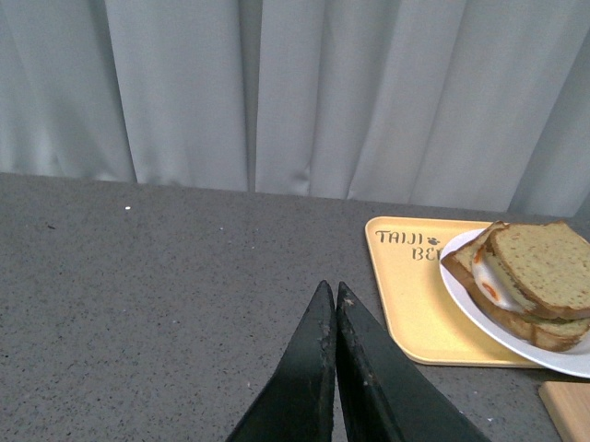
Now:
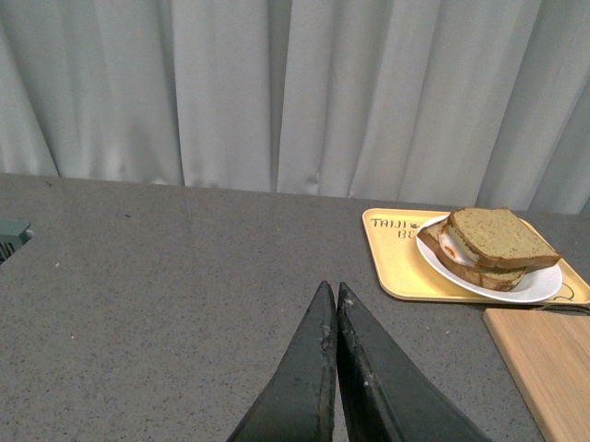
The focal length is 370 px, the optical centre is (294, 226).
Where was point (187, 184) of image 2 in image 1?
[140, 180]
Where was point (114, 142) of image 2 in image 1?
[40, 126]
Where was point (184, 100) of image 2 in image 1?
[126, 70]
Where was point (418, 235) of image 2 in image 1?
[442, 261]
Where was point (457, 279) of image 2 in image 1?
[501, 335]
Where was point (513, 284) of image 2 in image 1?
[580, 340]
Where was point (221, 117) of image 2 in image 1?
[177, 94]
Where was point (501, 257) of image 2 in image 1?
[567, 306]
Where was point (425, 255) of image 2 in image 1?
[454, 295]
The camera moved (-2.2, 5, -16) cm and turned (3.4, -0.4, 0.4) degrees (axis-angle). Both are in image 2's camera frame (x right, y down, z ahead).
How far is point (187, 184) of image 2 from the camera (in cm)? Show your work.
Match in image 1: (140, 180)
Lens distortion: small
Without the rotation = (140, 180) rotated by (-3.4, 0.4, -0.4) degrees = (144, 203)
Shift in x = 144 - 187 = -43 px
Pixels from centre = 144 - 294 = -150 px
Depth = (focal length * move right - pixels from centre * move ahead) / shift = (370 * (-2.2) - (-150) * (-16)) / (-43) = (-814 - 2400) / (-43) = -3214 / (-43) = 74.7 cm
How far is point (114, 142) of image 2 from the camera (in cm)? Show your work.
Match in image 1: (40, 126)
Lens distortion: small
Without the rotation = (40, 126) rotated by (-3.4, 0.4, -0.4) degrees = (47, 151)
Shift in x = 47 - 114 = -67 px
Pixels from centre = 47 - 294 = -247 px
Depth = (focal length * move right - pixels from centre * move ahead) / shift = (370 * (-2.2) - (-247) * (-16)) / (-67) = (-814 - 3952) / (-67) = -4766 / (-67) = 71.1 cm
